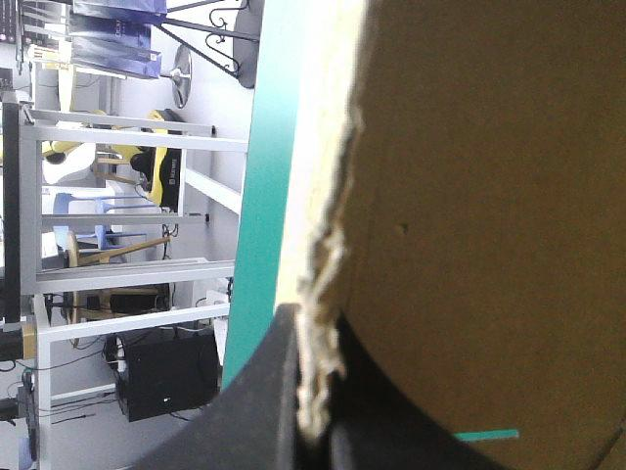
* **pixel column 276, row 374 or pixel column 288, row 168 nearer camera:** pixel column 276, row 374
* **pixel column 135, row 215 depth estimate (centimetres):** 337
* **viewer distance to pixel column 120, row 390 (centimetres):** 218
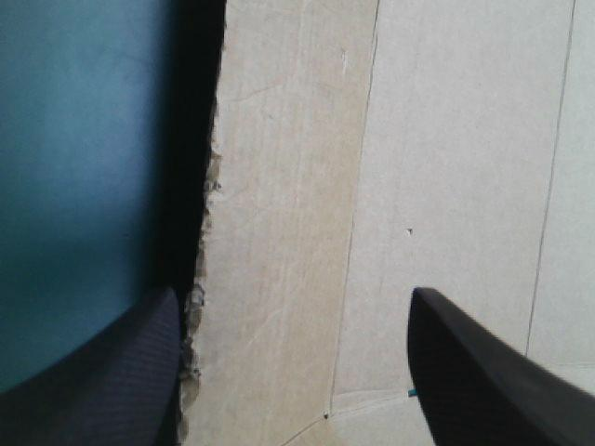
* **pixel column 510, row 180 or pixel column 379, row 386 nearer camera:** pixel column 379, row 386
* **pixel column 112, row 186 depth estimate (centimetres):** 17
* **viewer distance to pixel column 146, row 215 (centimetres):** 17
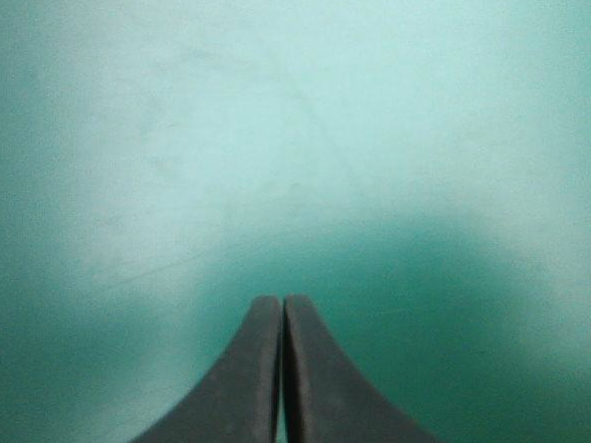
* **pixel column 472, row 314 or pixel column 49, row 283 nearer camera:** pixel column 49, row 283
* **pixel column 545, row 193 depth estimate (centimetres):** 36
* **viewer distance to pixel column 35, row 297 (centimetres):** 22
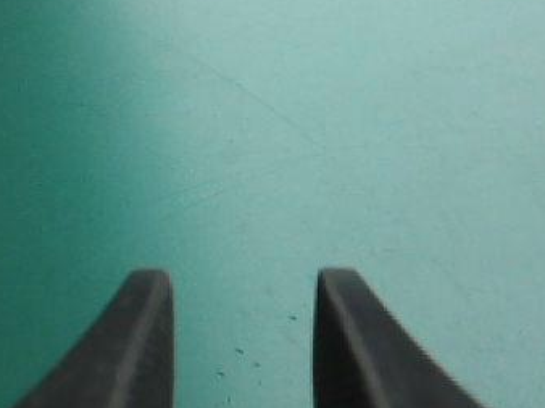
* **pixel column 470, row 376 depth estimate (centimetres):** 36
* **viewer distance to pixel column 4, row 176 (centimetres):** 45
